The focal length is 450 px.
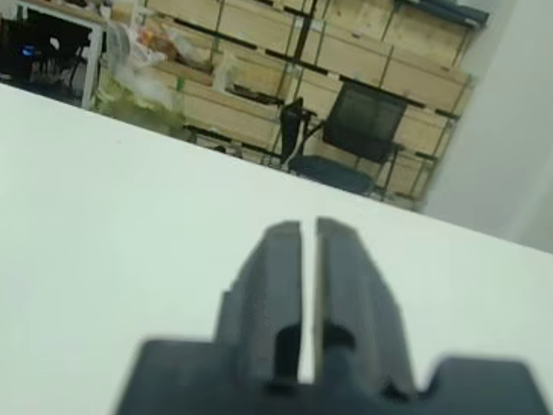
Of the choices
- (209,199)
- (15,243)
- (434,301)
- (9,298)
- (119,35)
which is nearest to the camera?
(9,298)

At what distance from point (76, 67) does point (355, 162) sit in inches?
80.79

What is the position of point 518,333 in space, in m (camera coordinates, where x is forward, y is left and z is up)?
(0.339, -0.193, -0.099)

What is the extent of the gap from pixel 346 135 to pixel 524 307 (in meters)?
2.441

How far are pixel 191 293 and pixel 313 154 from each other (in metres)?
2.717

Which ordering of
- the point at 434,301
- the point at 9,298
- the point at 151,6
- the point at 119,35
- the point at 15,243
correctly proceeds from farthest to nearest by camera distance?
the point at 151,6, the point at 119,35, the point at 434,301, the point at 15,243, the point at 9,298

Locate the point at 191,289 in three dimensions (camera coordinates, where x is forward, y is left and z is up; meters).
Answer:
(0.273, 0.052, -0.050)

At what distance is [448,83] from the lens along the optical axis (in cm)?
294.8

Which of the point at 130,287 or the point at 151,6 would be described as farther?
the point at 151,6

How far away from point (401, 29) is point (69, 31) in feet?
7.239

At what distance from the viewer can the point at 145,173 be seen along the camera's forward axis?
0.449 m

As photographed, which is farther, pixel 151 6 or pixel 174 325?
pixel 151 6

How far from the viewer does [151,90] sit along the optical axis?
2484mm

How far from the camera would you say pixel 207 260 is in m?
0.314

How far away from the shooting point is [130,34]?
2556 millimetres

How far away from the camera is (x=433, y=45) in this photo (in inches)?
118.27

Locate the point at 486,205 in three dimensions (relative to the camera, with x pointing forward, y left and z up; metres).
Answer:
(2.603, -1.237, 0.015)

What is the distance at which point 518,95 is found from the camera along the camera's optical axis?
8.112 ft

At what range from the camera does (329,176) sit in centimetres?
266.5

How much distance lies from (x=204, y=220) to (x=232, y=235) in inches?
1.21

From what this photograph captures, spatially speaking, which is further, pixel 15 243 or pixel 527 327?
pixel 527 327

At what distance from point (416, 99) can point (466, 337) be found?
2905 mm

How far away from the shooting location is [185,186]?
1.466 ft
